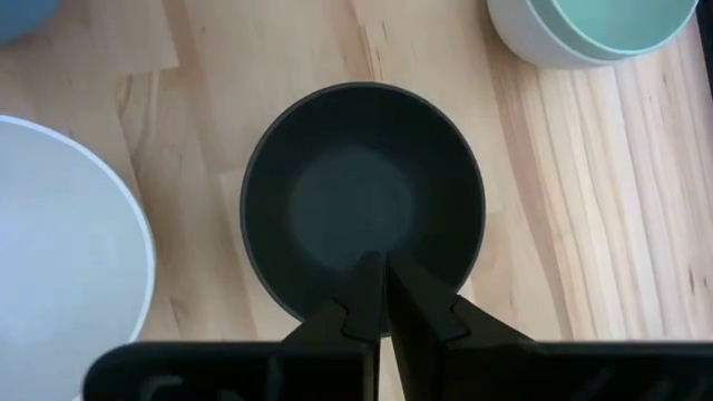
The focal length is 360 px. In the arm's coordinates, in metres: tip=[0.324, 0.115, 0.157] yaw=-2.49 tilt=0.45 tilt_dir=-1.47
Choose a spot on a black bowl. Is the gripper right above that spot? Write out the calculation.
Black bowl: pixel (362, 184)
Where the gripper would land: (315, 233)
Offset right in the image ≈ 0.035 m
Offset up in the image ≈ 0.036 m
Image right, in the arm's axes = (cos(yaw), sin(yaw)) = (cos(-2.49), sin(-2.49)) = (-0.795, -0.606)
Image up, in the arm's axes = (-sin(yaw), cos(yaw)) = (0.606, -0.795)
Move = offset right · image right + offset up · image up = 0.035 · (-0.795, -0.606) + 0.036 · (0.606, -0.795) = (-0.006, -0.050) m
Target = tip + move = (0.324, 0.115) + (-0.006, -0.050) = (0.318, 0.065) m
Length of the move = √((-0.006)² + (-0.050)²) = 0.050 m
Lined up (within 0.02 m)? 0.050 ≥ 0.02, so no
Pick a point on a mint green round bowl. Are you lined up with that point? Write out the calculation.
Mint green round bowl: pixel (613, 29)
Where the gripper would land: (315, 233)
Offset right in the image ≈ 0.234 m
Offset up in the image ≈ 0.164 m
Image right, in the arm's axes = (cos(yaw), sin(yaw)) = (cos(-2.49), sin(-2.49)) = (-0.795, -0.606)
Image up, in the arm's axes = (-sin(yaw), cos(yaw)) = (0.606, -0.795)
Move = offset right · image right + offset up · image up = 0.234 · (-0.795, -0.606) + 0.164 · (0.606, -0.795) = (-0.087, -0.272) m
Target = tip + move = (0.324, 0.115) + (-0.087, -0.272) = (0.237, -0.157) m
Length of the move = √((-0.087)² + (-0.272)²) = 0.286 m
Lined up (within 0.02 m)? 0.286 ≥ 0.02, so no
